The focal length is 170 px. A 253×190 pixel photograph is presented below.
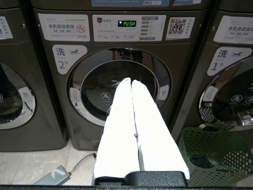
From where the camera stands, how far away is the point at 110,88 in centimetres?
89.7

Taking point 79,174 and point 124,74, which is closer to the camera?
point 124,74

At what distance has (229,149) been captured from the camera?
1169 mm

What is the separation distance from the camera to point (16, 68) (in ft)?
2.537

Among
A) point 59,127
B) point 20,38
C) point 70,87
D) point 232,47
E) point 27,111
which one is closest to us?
point 20,38

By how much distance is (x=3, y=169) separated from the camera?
1.130 metres

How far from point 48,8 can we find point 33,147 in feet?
3.269

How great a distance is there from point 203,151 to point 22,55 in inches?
50.02

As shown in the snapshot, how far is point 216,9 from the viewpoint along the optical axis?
69.3 centimetres

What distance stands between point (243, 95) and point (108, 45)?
2.455ft

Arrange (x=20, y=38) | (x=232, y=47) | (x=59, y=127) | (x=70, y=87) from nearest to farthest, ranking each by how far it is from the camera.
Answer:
(x=20, y=38) < (x=232, y=47) < (x=70, y=87) < (x=59, y=127)

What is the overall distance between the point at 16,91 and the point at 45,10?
46.9 centimetres

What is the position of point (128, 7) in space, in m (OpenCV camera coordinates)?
(0.005, -0.315, 0.626)

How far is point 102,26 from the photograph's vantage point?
0.664 meters

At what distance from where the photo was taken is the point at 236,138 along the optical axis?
43.38 inches

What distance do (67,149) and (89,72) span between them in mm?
735

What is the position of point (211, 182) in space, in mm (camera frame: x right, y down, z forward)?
(495, 510, 1030)

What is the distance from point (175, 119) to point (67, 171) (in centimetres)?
80.7

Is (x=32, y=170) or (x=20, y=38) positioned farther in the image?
(x=32, y=170)

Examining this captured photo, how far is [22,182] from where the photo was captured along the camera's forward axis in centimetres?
106.2

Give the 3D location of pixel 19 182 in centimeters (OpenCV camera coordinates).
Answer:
(-69.7, 56.5, 106.1)

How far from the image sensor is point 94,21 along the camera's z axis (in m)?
0.649
